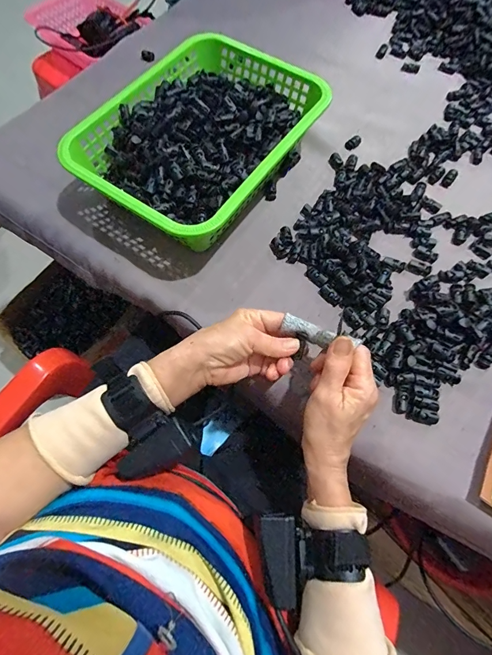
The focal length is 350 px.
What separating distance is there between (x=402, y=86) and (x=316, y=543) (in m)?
0.67

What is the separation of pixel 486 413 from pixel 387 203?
27.8 centimetres

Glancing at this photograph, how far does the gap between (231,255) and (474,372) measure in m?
0.31

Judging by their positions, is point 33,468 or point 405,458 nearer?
point 33,468

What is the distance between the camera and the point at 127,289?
1.396ft

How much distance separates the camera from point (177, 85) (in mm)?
456

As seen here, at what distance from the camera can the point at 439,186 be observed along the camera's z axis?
488 millimetres

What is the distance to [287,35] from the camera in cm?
62.1

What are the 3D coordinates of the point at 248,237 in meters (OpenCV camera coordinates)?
(0.003, -0.114, 0.448)

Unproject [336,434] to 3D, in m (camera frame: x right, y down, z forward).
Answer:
(0.078, 0.091, 0.300)

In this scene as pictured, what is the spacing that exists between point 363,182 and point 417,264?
0.446 ft

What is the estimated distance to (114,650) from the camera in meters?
0.19

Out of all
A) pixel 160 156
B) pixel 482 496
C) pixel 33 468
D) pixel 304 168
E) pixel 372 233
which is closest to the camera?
pixel 33 468

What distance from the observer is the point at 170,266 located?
427 millimetres

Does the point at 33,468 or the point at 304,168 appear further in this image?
the point at 304,168

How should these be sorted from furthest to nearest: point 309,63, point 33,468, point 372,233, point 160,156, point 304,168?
1. point 309,63
2. point 304,168
3. point 372,233
4. point 160,156
5. point 33,468

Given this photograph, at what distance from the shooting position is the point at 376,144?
1.683 ft

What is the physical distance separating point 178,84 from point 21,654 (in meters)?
0.55

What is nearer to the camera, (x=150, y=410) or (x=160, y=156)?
(x=150, y=410)

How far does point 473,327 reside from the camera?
0.39 metres

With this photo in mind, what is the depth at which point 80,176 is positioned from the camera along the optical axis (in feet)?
1.27

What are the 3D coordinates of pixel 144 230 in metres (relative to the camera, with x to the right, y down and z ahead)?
(-0.130, -0.124, 0.448)

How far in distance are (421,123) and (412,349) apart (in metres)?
0.38
